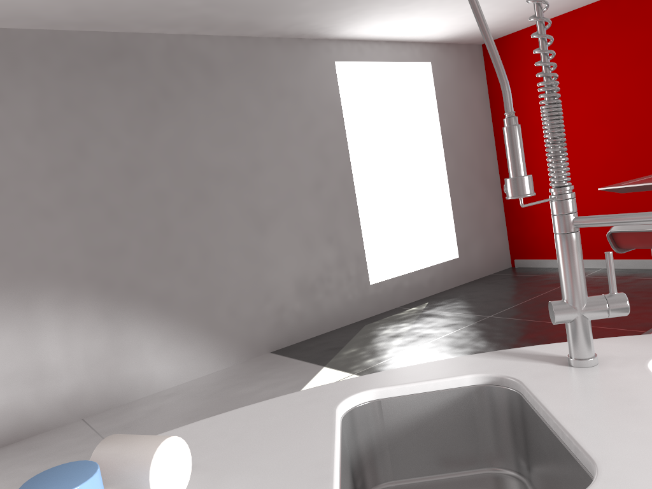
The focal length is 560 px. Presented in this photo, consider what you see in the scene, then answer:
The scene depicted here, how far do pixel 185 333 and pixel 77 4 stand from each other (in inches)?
91.7

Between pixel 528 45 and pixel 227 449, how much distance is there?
20.1 feet

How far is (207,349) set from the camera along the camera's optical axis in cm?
437

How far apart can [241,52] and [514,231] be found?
3.77 m

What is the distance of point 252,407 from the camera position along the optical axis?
104cm

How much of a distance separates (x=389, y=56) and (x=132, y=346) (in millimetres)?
3627

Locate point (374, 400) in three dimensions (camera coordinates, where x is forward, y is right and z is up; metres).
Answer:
(1.03, 0.09, -0.28)

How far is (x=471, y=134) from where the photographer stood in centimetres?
631

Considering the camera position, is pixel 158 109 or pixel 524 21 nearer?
pixel 158 109

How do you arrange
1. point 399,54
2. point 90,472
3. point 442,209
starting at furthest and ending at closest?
1. point 442,209
2. point 399,54
3. point 90,472

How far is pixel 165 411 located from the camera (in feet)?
12.1

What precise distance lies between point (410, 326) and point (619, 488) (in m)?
4.21

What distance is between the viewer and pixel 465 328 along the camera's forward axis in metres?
4.47

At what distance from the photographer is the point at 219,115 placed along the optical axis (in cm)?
448

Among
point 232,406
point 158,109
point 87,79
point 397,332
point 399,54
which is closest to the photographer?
point 232,406

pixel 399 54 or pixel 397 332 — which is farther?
pixel 399 54

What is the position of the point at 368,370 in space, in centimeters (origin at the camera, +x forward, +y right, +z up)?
(385, 29, -86)

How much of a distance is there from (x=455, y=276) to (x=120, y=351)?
358 centimetres

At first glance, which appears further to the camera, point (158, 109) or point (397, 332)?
point (397, 332)

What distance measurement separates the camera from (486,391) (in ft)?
3.34

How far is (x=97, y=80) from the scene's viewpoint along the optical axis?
3927mm

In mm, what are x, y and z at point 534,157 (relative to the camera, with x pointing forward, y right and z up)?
(6198, 2289, 954)

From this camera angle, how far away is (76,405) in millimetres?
3798
